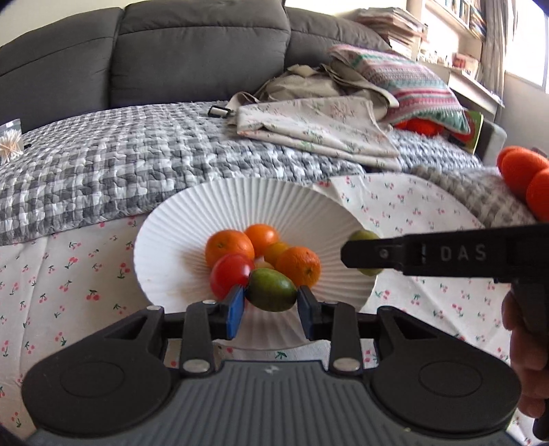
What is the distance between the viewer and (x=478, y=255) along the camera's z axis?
0.087 m

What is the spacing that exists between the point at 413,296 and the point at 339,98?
1.515ft

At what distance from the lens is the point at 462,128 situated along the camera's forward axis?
576 millimetres

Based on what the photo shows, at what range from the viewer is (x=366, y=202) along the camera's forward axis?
1.166 ft

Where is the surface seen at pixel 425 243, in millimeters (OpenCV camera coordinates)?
(71, 6, 103)

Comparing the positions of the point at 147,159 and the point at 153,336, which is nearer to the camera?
the point at 153,336

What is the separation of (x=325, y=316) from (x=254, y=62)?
802 mm

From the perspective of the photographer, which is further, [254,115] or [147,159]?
[254,115]

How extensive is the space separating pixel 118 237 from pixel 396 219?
14.13 inches

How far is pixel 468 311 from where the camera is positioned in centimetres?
20.8

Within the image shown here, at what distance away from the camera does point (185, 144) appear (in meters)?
0.348

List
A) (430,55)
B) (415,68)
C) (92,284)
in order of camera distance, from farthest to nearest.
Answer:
1. (430,55)
2. (415,68)
3. (92,284)

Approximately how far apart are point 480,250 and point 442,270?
0.85 inches

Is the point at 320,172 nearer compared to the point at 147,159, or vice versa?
the point at 147,159

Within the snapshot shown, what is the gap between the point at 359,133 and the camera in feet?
1.554

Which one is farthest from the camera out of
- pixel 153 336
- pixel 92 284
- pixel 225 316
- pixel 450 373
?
pixel 92 284

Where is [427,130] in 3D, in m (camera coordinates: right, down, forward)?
(0.463, -0.298, 0.612)

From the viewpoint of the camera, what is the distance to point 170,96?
63.7cm

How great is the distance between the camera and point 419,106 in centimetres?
50.3

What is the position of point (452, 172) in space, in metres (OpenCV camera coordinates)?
(0.339, -0.108, 0.381)

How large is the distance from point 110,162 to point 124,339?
0.295 m

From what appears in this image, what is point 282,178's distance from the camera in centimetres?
34.9

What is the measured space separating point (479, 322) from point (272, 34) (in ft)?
3.011
